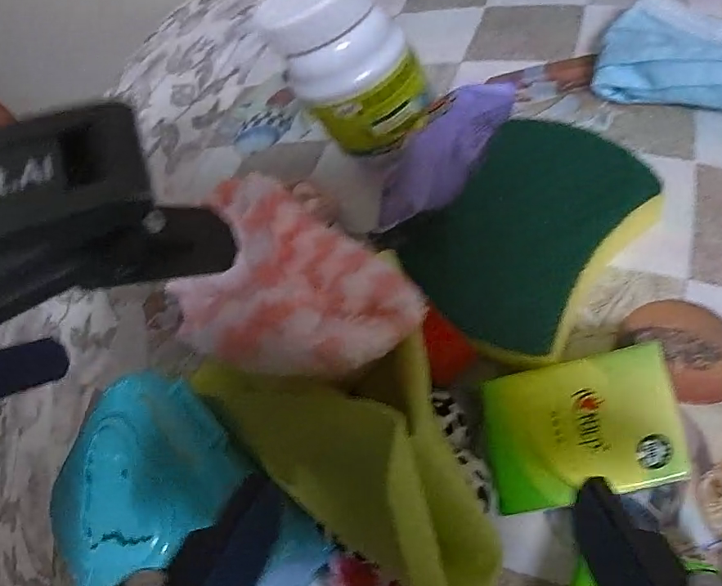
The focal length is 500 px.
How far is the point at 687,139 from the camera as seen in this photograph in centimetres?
18.8

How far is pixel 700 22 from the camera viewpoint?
184 mm

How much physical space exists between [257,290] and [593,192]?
123 millimetres

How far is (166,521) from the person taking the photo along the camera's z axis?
0.120 metres

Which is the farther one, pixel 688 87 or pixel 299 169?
pixel 299 169

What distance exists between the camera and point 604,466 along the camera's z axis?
132 millimetres

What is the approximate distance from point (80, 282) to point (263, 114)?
0.275 meters

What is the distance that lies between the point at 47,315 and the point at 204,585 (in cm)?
39.4

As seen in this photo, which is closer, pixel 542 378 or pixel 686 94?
pixel 542 378

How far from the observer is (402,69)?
21.0 centimetres

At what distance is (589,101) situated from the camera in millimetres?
220

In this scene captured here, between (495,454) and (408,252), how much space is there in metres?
0.084

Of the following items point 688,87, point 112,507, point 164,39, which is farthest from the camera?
point 164,39

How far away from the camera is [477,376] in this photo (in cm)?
17.6

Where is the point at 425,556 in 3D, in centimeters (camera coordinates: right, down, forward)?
(1.3, 5.7, 9.8)

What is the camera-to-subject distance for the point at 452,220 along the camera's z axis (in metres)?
0.191

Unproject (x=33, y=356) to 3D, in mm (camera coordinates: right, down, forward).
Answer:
(-133, 21, 170)

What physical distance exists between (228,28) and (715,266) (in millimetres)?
475

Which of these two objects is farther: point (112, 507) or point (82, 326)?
point (82, 326)

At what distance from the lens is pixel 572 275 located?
16.0 centimetres

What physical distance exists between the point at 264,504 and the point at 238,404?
52 mm

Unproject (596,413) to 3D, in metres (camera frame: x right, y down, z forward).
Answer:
(0.073, 0.037, 0.140)

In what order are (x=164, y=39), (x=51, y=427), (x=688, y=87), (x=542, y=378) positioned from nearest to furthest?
1. (x=542, y=378)
2. (x=688, y=87)
3. (x=51, y=427)
4. (x=164, y=39)
